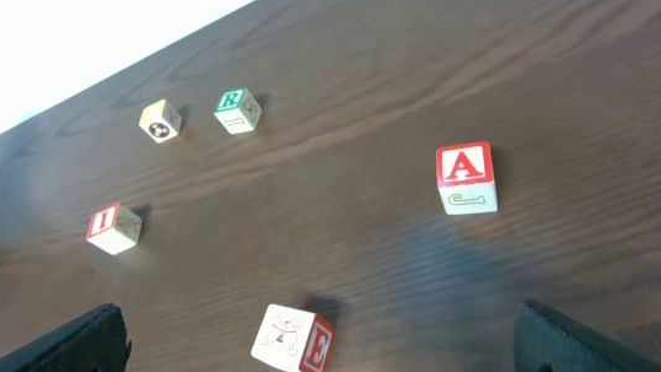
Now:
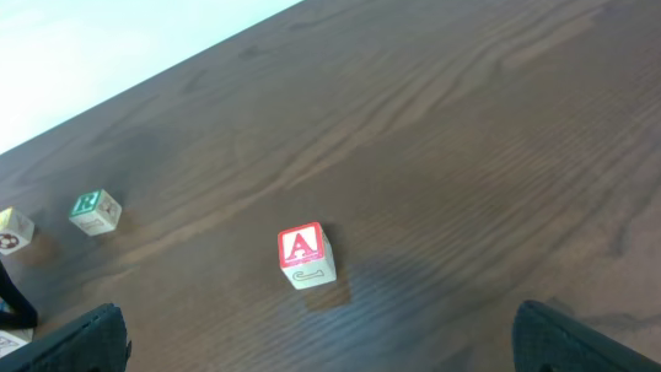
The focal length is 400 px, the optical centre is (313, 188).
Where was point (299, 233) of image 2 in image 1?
[462, 152]
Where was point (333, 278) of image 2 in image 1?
[494, 208]
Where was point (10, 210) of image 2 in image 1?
[163, 102]
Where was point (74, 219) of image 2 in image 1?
[218, 114]
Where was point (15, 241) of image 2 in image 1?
[166, 131]
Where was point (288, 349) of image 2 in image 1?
[432, 274]
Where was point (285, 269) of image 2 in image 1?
[442, 189]
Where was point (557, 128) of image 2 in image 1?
out of view
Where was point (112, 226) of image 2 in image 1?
[252, 126]
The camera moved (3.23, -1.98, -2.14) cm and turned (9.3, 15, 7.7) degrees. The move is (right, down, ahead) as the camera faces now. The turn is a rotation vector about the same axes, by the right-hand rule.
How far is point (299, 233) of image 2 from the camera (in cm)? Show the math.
Match in image 1: (462, 152)
Lens distortion: small
With the camera's turn undone = (462, 152) rotated by (-9.3, -15, -7.7) degrees = (349, 206)
Shift in x = 349 - 299 = 50 px
Pixels from centre = 349 - 313 = 36 px
Depth = (focal length × move right - pixels from centre × move ahead) / shift = (400 × 3.23 - 36 × (-2.14)) / 50 = (1292 - (-77.04)) / 50 = 1369.04 / 50 = 27.4 cm
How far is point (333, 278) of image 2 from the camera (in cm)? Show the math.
Match in image 1: (494, 208)
Lens distortion: small
With the camera's turn undone = (494, 208) rotated by (-9.3, -15, -7.7) degrees = (386, 254)
Shift in x = 386 - 333 = 53 px
Pixels from centre = 386 - 313 = 73 px
Depth = (focal length × move right - pixels from centre × move ahead) / shift = (400 × 3.23 - 73 × (-2.14)) / 53 = (1292 - (-156.22)) / 53 = 1448.22 / 53 = 27.3 cm
